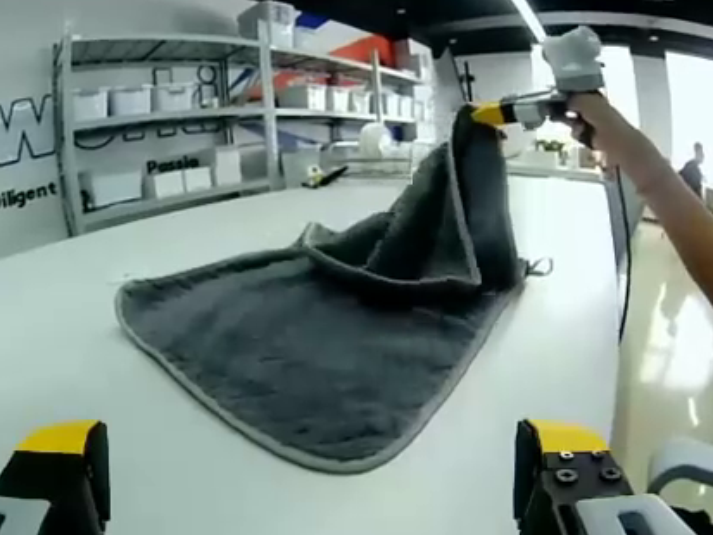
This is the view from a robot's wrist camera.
Of the surface at 246,140 and the surface at 498,323, the camera is closer to the surface at 498,323.
Along the camera's viewing axis, the surface at 320,283 is 0.41 m out.
Comparing how far the surface at 244,390 and the surface at 586,157 are from the camera, the farther is the surface at 586,157.
Between the surface at 320,283 and the surface at 244,390, the distance is 0.20 m.
